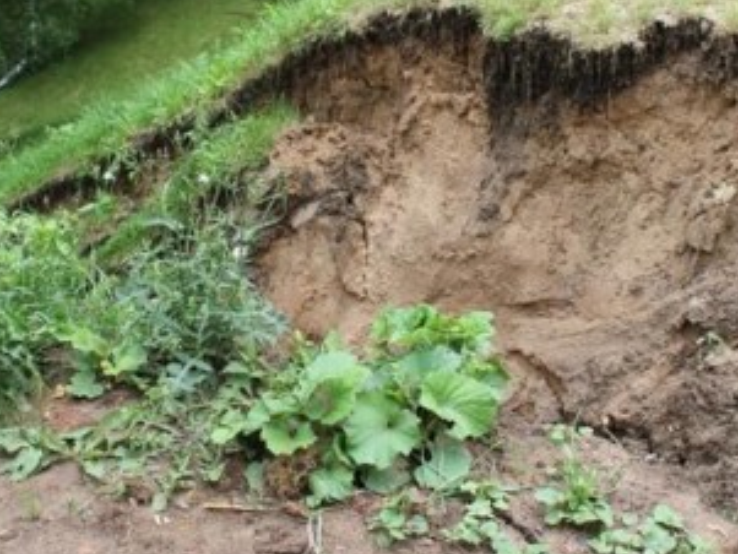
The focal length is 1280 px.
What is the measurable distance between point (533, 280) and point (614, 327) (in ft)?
1.75

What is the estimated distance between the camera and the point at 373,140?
6063 millimetres

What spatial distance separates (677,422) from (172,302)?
173 centimetres

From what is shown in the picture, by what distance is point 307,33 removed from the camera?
6.26 meters

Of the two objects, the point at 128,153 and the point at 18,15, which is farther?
the point at 18,15

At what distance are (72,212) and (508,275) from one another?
2113 mm

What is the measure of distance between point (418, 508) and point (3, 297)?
1684mm

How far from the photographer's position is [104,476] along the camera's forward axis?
12.3 feet

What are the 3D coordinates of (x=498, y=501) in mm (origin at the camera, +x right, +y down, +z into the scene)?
(351, 604, 3521)

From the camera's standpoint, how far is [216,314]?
4.19 m

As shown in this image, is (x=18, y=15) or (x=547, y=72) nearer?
(x=547, y=72)

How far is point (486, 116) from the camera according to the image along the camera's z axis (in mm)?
5821

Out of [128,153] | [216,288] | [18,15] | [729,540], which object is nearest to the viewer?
[729,540]

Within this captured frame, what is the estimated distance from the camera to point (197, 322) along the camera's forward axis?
4226mm

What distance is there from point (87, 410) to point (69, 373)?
22 centimetres

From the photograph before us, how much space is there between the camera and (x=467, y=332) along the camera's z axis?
390cm

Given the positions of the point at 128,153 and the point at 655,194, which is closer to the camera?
the point at 655,194

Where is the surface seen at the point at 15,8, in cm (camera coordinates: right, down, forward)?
(-623, -473, 2225)

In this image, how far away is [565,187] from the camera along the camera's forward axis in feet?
18.3

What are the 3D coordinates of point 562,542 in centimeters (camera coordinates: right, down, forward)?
(50, 69, 341)

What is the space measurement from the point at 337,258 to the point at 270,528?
2346 millimetres

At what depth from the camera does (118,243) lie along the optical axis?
215 inches

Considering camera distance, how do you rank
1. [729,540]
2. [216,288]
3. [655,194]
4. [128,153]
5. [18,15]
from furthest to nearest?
1. [18,15]
2. [128,153]
3. [655,194]
4. [216,288]
5. [729,540]
